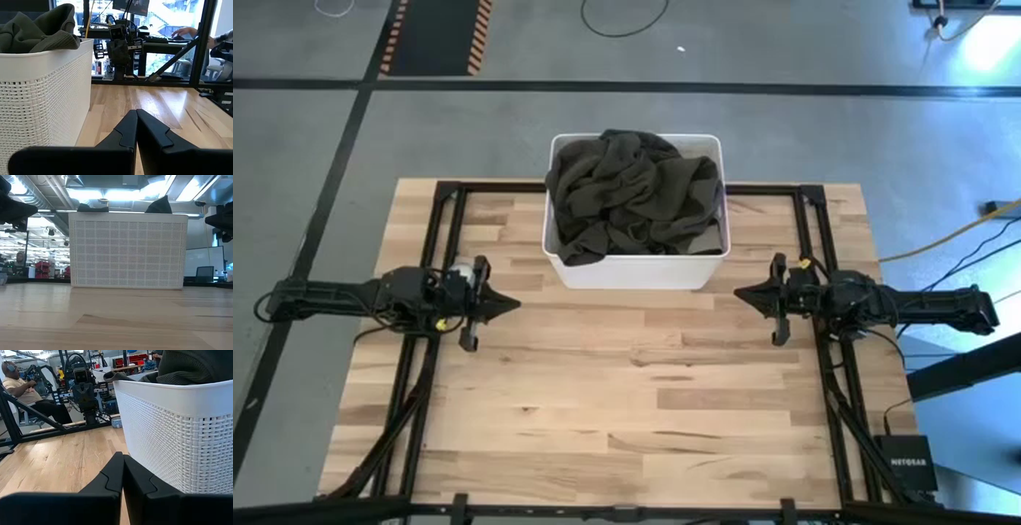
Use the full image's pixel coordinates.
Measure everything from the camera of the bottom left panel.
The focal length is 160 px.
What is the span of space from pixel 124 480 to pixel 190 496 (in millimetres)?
55

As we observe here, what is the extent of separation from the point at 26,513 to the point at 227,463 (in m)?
0.172

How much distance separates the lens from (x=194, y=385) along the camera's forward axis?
0.126m

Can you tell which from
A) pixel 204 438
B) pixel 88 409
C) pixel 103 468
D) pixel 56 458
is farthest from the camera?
pixel 88 409

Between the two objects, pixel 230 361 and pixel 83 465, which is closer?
pixel 230 361

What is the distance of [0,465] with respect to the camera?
1.759 ft

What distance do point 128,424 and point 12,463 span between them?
1.468 feet

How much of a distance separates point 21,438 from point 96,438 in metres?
0.391

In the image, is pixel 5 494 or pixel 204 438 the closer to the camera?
pixel 204 438

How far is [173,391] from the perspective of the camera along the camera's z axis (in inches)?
5.74

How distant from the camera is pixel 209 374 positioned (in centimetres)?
17.4

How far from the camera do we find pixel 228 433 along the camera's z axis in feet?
0.454

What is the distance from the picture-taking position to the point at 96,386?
1.995 ft

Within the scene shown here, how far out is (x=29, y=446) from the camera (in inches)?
26.10

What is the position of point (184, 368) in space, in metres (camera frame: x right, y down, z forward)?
(0.081, -0.082, 0.192)

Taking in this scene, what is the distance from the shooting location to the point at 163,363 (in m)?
0.217

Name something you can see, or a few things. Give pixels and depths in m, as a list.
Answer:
- table [63,466]: 0.468 m

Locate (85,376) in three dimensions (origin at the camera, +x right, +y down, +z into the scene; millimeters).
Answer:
(-113, -223, 566)
